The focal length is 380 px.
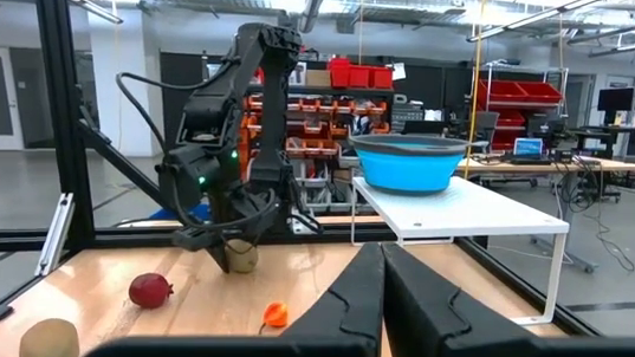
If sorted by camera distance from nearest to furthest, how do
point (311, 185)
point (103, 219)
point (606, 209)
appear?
point (311, 185), point (103, 219), point (606, 209)

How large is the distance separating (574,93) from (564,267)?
11.168 ft

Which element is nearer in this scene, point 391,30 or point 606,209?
point 606,209

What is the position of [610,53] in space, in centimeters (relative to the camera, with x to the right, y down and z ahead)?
(387.9, -165.3, 484.7)

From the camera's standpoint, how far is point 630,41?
487.0cm

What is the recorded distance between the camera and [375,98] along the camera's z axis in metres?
2.318

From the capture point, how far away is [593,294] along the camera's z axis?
2222 millimetres

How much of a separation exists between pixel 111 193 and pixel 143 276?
385.1cm

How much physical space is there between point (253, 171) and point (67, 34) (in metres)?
0.378

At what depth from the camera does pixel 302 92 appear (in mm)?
2290

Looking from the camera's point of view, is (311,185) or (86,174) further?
(311,185)

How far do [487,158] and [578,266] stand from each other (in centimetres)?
107.5

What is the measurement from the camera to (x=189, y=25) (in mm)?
4935

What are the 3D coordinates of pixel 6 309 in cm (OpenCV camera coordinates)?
(-39.9, 16.9, 50.7)

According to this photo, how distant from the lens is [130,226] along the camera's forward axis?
2.651ft

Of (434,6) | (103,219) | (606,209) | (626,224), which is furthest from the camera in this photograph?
(434,6)

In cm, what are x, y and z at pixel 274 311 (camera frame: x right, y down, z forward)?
(-5.2, 16.6, 47.3)

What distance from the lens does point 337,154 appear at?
233.1 cm

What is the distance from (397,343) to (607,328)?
2.458 metres

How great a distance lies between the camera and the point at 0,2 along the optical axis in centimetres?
465.1

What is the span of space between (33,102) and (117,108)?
91.7 centimetres

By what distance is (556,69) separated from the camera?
495.4 cm

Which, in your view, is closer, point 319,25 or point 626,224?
point 626,224
